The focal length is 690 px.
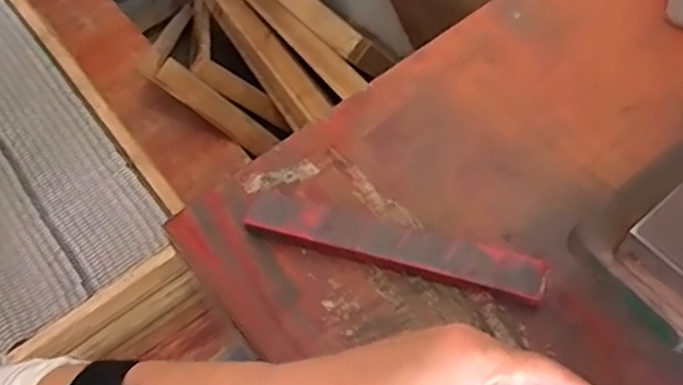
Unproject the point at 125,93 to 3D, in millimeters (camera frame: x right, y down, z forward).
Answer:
(-224, -103, 716)

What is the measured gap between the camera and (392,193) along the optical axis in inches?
14.69

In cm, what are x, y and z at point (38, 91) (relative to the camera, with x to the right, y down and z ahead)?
(-26.4, -8.8, 60.1)

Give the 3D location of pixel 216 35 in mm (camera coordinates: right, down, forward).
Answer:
(-145, -182, 801)

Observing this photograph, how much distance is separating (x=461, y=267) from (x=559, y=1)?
0.666 feet

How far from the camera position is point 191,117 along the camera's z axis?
0.679 metres

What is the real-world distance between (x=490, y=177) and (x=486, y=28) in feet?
0.353

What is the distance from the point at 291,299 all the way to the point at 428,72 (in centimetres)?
16.2

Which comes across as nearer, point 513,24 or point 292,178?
point 292,178

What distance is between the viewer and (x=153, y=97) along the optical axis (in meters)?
0.698

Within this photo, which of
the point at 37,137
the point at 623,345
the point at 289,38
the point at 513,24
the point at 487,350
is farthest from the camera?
the point at 289,38

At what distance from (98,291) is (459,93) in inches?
11.55

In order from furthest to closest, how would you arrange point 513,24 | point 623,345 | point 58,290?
1. point 58,290
2. point 513,24
3. point 623,345

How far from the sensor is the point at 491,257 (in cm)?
33.7

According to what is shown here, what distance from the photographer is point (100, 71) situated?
723mm

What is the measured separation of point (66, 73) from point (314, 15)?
235 millimetres

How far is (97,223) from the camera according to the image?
535mm

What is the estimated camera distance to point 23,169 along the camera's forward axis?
556 mm

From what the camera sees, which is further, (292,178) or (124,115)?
(124,115)

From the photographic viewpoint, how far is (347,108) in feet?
1.314

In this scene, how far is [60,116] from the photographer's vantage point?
580mm

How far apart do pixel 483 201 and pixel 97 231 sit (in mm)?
312
